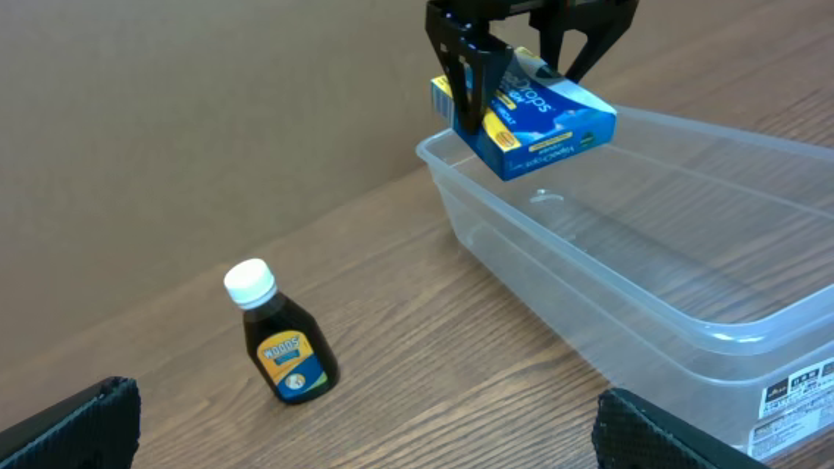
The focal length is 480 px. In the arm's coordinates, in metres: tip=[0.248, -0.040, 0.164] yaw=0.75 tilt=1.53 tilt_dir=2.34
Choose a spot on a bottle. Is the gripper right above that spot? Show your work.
Bottle: at (291, 353)
Going straight down, the gripper lands: below the picture
Offset right in the picture ≈ -0.100 m
Offset up in the picture ≈ 0.180 m
Picture right, in the arm's axes = (cos(yaw), sin(yaw)) = (cos(0.75), sin(0.75)) = (0.732, 0.682)
Picture up, in the arm's axes = (-sin(yaw), cos(yaw)) = (-0.682, 0.732)
Move = offset right * picture right + offset up * picture up = -0.100 * (0.732, 0.682) + 0.180 * (-0.682, 0.732) = (-0.196, 0.064) m
Goal = tip + move = (0.248, -0.040) + (-0.196, 0.064) = (0.052, 0.024) m
Distance to move = sqrt((-0.196)^2 + 0.064^2) = 0.206 m
Lined up (within 0.02 m)? 0.206 >= 0.02, so no
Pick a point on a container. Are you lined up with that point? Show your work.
Container: at (655, 241)
Going straight down, the gripper lands: below the picture
Offset right in the picture ≈ 0.171 m
Offset up in the picture ≈ 0.247 m
Picture right, in the arm's axes = (cos(yaw), sin(yaw)) = (cos(0.75), sin(0.75)) = (0.732, 0.682)
Picture up, in the arm's axes = (-sin(yaw), cos(yaw)) = (-0.682, 0.732)
Move = offset right * picture right + offset up * picture up = 0.171 * (0.732, 0.682) + 0.247 * (-0.682, 0.732) = (-0.043, 0.297) m
Goal = tip + move = (0.248, -0.040) + (-0.043, 0.297) = (0.205, 0.257) m
Distance to move = sqrt((-0.043)^2 + 0.297^2) = 0.300 m
Lined up (within 0.02 m)? 0.300 >= 0.02, so no
